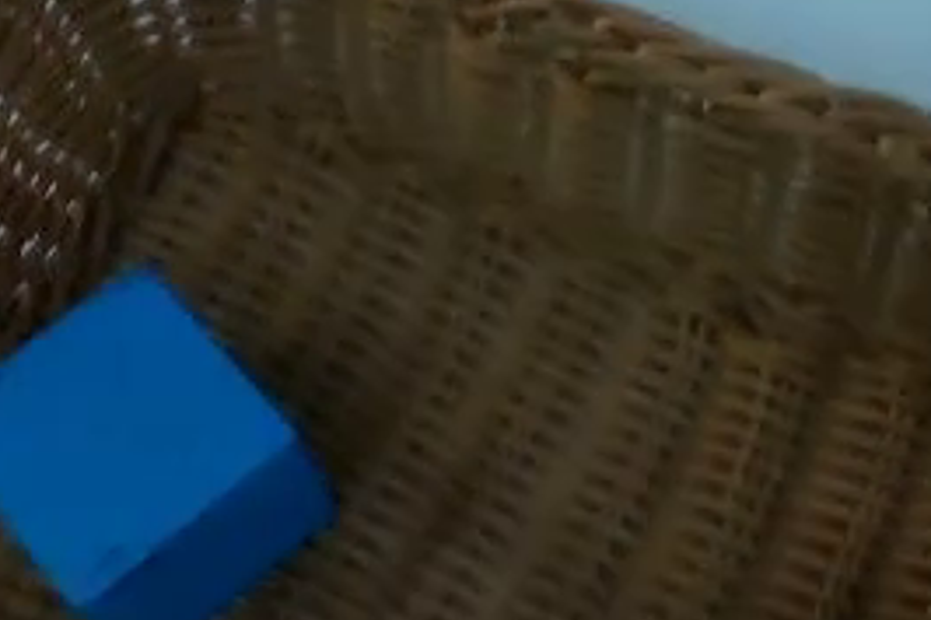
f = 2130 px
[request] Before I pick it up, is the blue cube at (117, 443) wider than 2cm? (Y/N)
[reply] Y
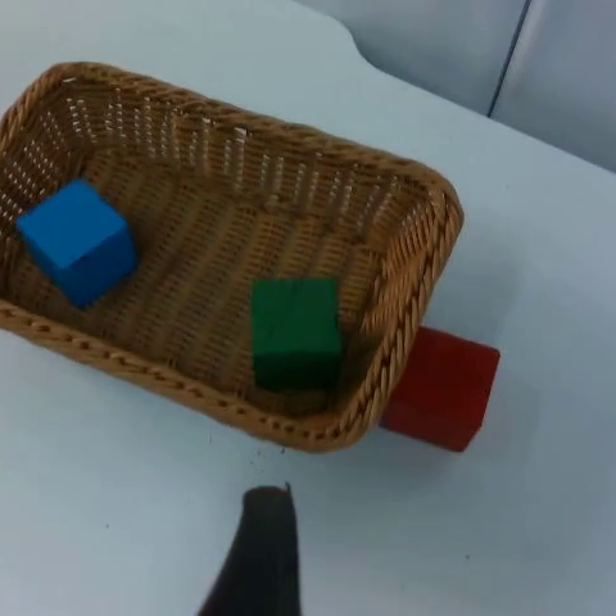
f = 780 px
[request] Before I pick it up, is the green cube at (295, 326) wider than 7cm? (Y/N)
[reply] N
